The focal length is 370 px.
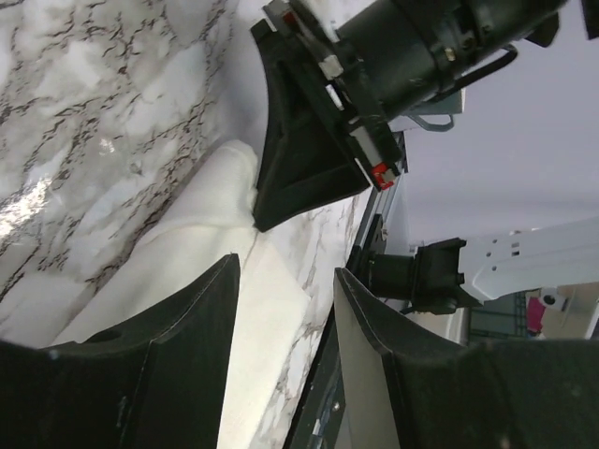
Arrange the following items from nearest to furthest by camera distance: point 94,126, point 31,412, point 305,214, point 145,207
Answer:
point 31,412
point 94,126
point 145,207
point 305,214

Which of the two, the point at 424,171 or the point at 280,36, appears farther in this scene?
the point at 424,171

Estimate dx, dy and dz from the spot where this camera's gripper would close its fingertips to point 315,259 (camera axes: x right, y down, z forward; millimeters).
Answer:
(20, 12, 219)

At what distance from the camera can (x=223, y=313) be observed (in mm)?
110

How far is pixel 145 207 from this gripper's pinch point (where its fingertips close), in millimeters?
79

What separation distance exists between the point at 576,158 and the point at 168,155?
72.7 cm

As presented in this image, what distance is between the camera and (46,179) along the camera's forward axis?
5.26 inches

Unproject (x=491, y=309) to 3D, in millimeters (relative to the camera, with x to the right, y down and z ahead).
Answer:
(1206, 510, 2311)

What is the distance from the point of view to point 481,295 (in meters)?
0.415

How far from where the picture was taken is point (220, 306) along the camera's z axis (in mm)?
109

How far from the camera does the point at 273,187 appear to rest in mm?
223

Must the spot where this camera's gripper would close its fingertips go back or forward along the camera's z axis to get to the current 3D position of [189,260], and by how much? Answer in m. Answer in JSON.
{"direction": "forward", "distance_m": 0.039}

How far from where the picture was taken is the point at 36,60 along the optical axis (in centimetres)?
12.9

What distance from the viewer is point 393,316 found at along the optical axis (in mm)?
92

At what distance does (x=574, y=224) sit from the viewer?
360 mm

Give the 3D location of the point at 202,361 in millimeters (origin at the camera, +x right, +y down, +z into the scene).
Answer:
(-24, 32, 88)

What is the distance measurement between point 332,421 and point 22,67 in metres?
0.440

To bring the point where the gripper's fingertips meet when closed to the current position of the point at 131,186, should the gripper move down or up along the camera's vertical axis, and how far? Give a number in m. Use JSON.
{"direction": "up", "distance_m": 0.038}

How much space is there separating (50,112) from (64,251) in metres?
0.052

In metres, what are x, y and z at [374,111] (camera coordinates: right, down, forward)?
(0.035, -0.056, 0.174)

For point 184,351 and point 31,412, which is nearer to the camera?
point 31,412

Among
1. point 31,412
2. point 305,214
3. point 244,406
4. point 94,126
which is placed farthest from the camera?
point 305,214

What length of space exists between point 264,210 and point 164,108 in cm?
8.4

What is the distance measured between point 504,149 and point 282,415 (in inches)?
24.16

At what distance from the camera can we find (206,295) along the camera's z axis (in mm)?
107

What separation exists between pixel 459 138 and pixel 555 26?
520 millimetres

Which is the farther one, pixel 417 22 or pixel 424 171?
pixel 424 171
